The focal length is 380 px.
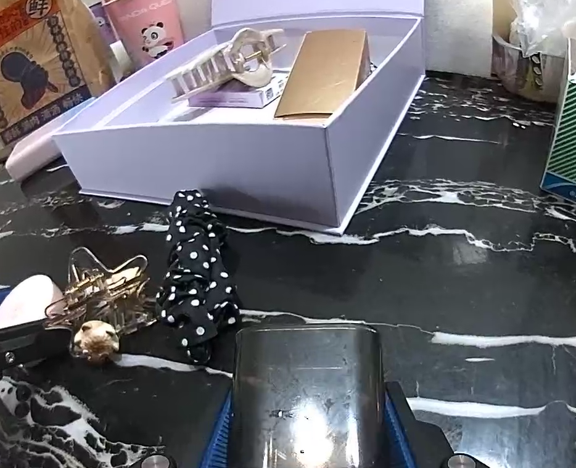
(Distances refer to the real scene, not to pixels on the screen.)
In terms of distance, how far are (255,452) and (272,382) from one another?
2.1cm

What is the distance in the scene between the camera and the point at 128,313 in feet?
0.534

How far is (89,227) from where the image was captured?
242 mm

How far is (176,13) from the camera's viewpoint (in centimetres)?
38.5

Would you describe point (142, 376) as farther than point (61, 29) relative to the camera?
No

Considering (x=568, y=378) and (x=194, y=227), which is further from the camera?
(x=194, y=227)

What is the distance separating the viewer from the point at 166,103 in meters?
0.343

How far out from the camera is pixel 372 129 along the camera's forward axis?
20.3 cm

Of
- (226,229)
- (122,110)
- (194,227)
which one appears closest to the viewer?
(194,227)

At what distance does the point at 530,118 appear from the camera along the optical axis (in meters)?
0.243

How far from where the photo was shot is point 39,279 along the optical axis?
0.178 meters

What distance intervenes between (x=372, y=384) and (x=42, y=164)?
40.8 centimetres

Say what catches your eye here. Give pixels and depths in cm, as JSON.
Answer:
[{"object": "dark glossy square case", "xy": [308, 401], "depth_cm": 9.4}]

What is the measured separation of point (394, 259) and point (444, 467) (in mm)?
112

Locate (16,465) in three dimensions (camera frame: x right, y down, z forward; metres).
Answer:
(-0.135, 0.103, 0.122)

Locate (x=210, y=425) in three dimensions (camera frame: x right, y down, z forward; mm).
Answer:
(-20, 46, 84)

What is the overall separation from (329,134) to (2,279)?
10.15 inches

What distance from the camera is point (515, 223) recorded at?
0.556 feet
